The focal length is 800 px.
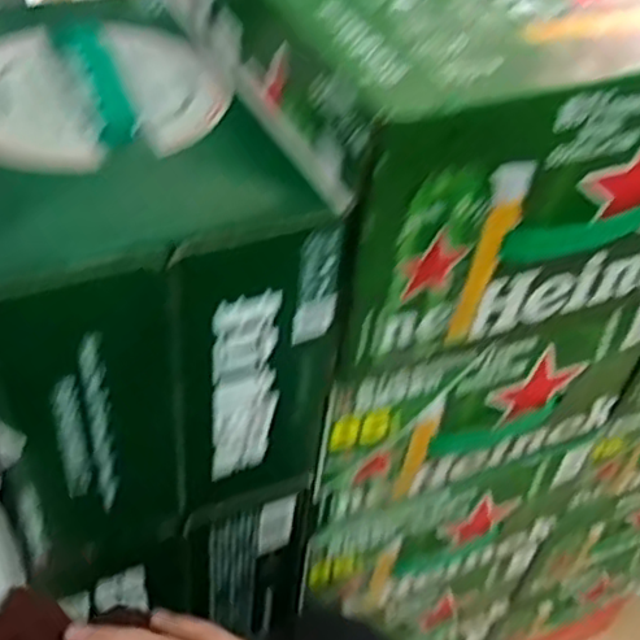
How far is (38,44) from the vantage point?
43.5 cm

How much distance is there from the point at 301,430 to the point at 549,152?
207 millimetres

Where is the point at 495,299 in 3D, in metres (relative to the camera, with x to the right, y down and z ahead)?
(0.096, -0.011, 0.445)

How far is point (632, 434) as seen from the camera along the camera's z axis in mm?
747

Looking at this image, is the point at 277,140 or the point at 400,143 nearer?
the point at 400,143

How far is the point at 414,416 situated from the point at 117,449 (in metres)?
0.197

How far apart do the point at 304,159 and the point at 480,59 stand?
9.1cm

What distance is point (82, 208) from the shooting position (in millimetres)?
337

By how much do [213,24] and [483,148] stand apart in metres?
0.211

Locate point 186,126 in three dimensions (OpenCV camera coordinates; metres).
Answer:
(-0.066, -0.096, 0.395)

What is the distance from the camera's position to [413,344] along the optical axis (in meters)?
0.440

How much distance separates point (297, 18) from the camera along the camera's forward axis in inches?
15.22

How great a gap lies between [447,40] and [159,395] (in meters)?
0.213

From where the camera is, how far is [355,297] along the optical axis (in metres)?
0.394

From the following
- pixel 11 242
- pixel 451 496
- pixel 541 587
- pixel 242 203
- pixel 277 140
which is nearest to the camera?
pixel 11 242

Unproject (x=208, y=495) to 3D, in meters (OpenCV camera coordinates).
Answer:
(-0.064, 0.101, 0.460)

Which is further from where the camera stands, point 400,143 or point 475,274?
point 475,274

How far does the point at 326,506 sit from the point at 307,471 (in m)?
0.060

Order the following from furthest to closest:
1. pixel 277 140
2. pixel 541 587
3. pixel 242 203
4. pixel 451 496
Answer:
pixel 541 587, pixel 451 496, pixel 277 140, pixel 242 203

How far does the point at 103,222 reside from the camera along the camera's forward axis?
330mm

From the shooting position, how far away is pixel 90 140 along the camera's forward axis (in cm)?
37.6

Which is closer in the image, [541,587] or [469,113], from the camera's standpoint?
[469,113]

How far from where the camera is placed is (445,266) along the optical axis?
0.403 metres
